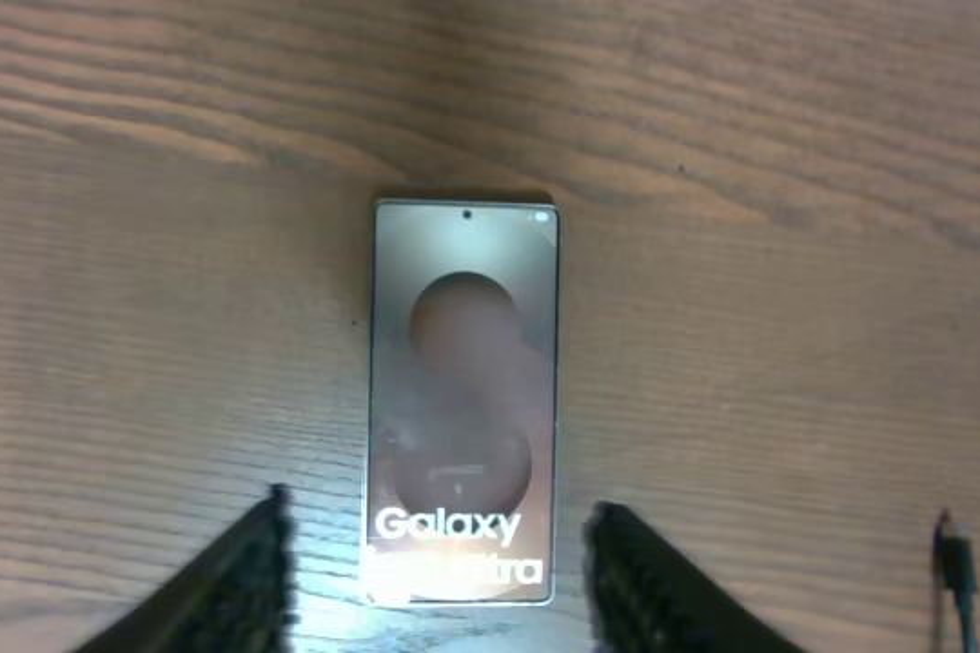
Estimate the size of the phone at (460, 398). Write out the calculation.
True size ≈ 16.1 cm
Edge pixels: (456, 602), (465, 201)
Size in the image = √((465 − 456)² + (602 − 201)²) = 401 px
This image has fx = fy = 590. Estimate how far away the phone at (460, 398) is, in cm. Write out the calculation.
Distance = focal length × true size / size in the image = 590 × 16.1 / 401 = 23.7 cm
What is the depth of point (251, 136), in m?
0.241
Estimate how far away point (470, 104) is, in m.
0.250
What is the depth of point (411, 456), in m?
0.236
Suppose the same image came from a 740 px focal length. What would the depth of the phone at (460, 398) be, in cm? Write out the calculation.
Distance = focal length × true size / size in the image = 740 × 16.1 / 401 = 29.7 cm
